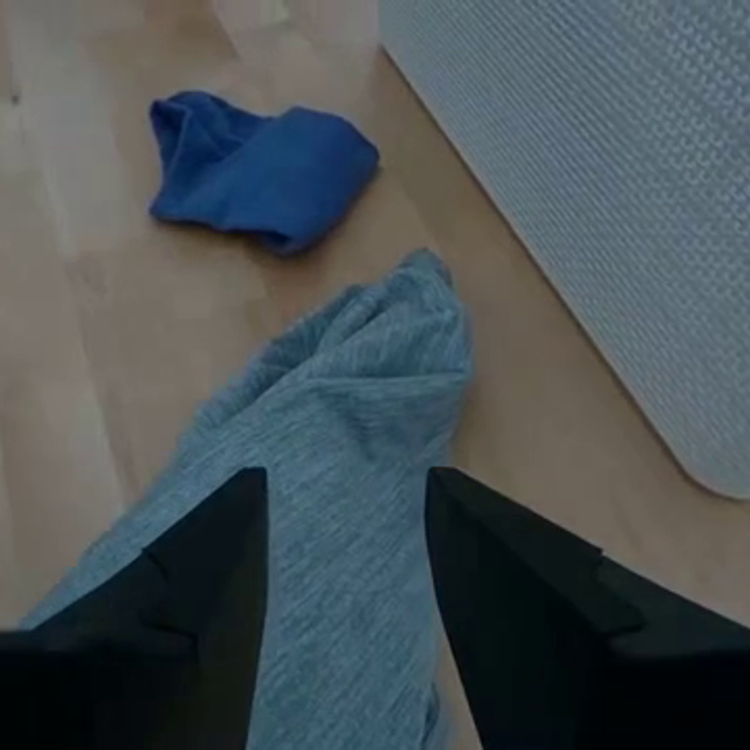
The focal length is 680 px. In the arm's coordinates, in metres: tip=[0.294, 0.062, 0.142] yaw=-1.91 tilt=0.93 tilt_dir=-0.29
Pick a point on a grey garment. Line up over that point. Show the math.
Grey garment: pixel (334, 415)
Where the gripper would land: (339, 629)
Error right in the picture: about 0.001 m
Error up in the picture: about 0.070 m
Picture right, in the arm's axes = (cos(yaw), sin(yaw)) = (cos(-1.91), sin(-1.91)) = (-0.333, -0.943)
Picture up, in the arm's axes = (-sin(yaw), cos(yaw)) = (0.943, -0.333)
Move = error right * picture right + error up * picture up = 0.001 * (-0.333, -0.943) + 0.070 * (0.943, -0.333) = (0.066, -0.024) m
Goal = tip + move = (0.294, 0.062) + (0.066, -0.024) = (0.360, 0.038) m
Distance to move = sqrt(0.066^2 + (-0.024)^2) = 0.070 m
Lined up before the move (within 0.02 m)? 0.070 >= 0.02, so no
